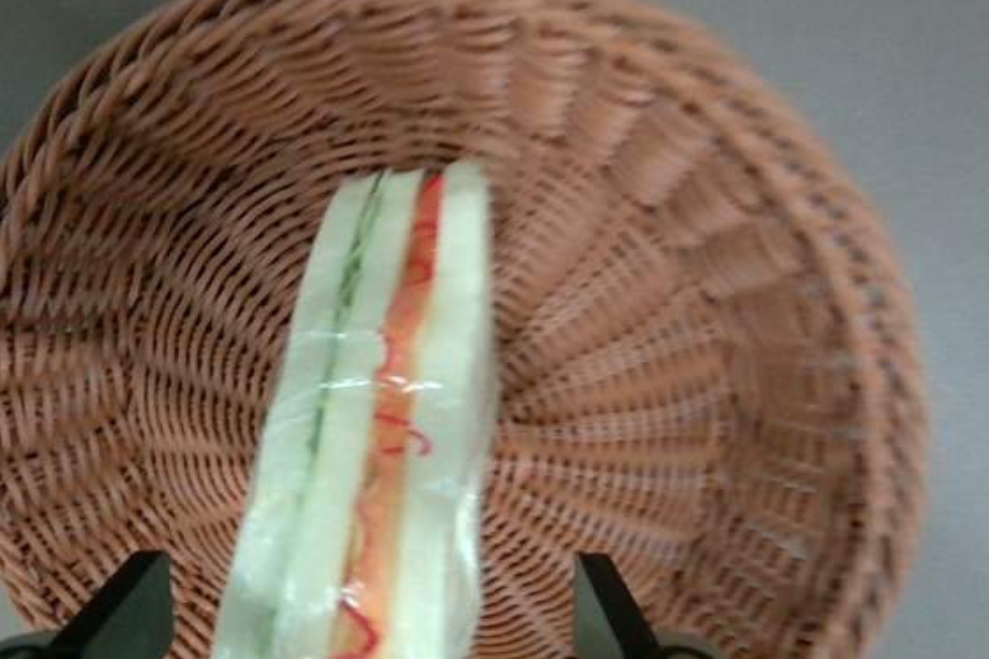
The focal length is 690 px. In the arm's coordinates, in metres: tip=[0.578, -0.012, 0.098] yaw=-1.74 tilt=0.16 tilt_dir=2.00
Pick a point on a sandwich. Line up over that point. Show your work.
Sandwich: pixel (382, 493)
Spot straight below the gripper: (377, 562)
Offset right in the image ≈ 0.003 m
Offset up in the image ≈ 0.021 m
Image right, in the arm's axes = (cos(yaw), sin(yaw)) = (cos(-1.74), sin(-1.74)) = (-0.168, -0.986)
Image up, in the arm's axes = (-sin(yaw), cos(yaw)) = (0.986, -0.168)
Move = offset right × image right + offset up × image up = 0.003 × (-0.168, -0.986) + 0.021 × (0.986, -0.168) = (0.020, -0.006) m
Goal = tip + move = (0.578, -0.012) + (0.020, -0.006) = (0.598, -0.018) m
Length of the move = √(0.020² + (-0.006)²) = 0.021 m
Already lined up (within 0.02 m)? 0.021 ≥ 0.02, so no
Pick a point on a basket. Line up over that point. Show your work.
Basket: pixel (687, 370)
Spot straight below the gripper: (377, 562)
Offset right in the image ≈ 0.088 m
Offset up in the image ≈ 0.026 m
Image right, in the arm's axes = (cos(yaw), sin(yaw)) = (cos(-1.74), sin(-1.74)) = (-0.168, -0.986)
Image up, in the arm's axes = (-sin(yaw), cos(yaw)) = (0.986, -0.168)
Move = offset right × image right + offset up × image up = 0.088 × (-0.168, -0.986) + 0.026 × (0.986, -0.168) = (0.011, -0.091) m
Goal = tip + move = (0.578, -0.012) + (0.011, -0.091) = (0.589, -0.103) m
Length of the move = √(0.011² + (-0.091)²) = 0.092 m
Already lined up (within 0.02 m)? 0.092 ≥ 0.02, so no
